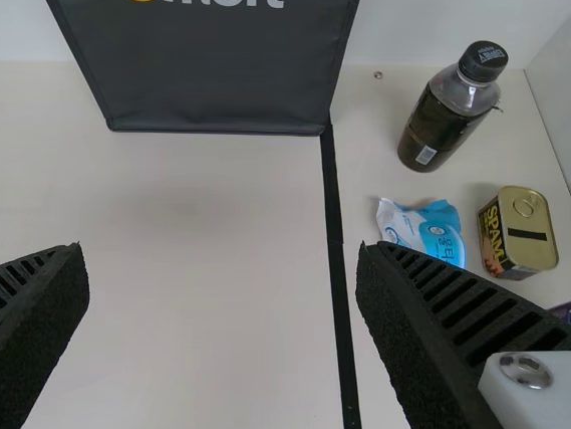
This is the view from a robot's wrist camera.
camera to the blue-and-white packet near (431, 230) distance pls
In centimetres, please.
42.8 centimetres.
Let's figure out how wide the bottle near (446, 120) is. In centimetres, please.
7.5 centimetres.
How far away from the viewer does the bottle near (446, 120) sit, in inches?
17.3 inches.
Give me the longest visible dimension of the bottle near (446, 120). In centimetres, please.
17.0 centimetres.
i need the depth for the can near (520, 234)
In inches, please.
17.4 inches.
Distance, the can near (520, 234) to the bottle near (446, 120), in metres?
0.155 metres.
